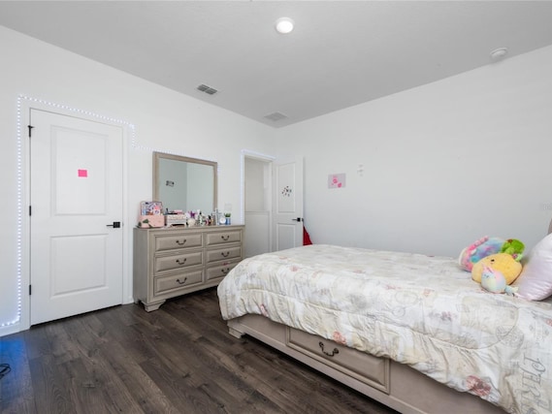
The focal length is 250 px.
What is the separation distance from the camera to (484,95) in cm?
280

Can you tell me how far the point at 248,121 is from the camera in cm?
432

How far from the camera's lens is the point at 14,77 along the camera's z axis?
2.12 meters

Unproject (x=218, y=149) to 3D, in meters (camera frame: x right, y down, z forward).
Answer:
(-0.91, -0.90, 3.82)

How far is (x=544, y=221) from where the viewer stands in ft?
8.34

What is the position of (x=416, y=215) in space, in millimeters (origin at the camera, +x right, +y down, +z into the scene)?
(1778, 110, 3235)

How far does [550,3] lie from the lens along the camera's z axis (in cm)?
200

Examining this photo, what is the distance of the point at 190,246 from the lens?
9.86ft

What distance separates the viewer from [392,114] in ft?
11.2

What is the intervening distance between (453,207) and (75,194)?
4191mm

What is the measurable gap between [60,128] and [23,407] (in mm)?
2308

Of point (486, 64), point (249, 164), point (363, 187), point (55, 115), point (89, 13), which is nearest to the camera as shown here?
point (89, 13)

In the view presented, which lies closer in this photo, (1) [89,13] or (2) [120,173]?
(1) [89,13]

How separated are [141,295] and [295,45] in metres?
3.08

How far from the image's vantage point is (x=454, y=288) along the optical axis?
1.37m

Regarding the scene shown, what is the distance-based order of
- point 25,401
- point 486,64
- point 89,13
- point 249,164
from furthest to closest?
point 249,164 > point 486,64 > point 89,13 > point 25,401

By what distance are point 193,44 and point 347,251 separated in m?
2.55

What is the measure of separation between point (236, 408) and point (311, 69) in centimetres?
311

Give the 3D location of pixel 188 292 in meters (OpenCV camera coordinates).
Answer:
(-1.09, 1.06, 3.01)

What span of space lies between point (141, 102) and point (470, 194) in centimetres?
402

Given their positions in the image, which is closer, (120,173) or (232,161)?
(120,173)

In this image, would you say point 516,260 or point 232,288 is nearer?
point 516,260

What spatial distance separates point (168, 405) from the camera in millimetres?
1389
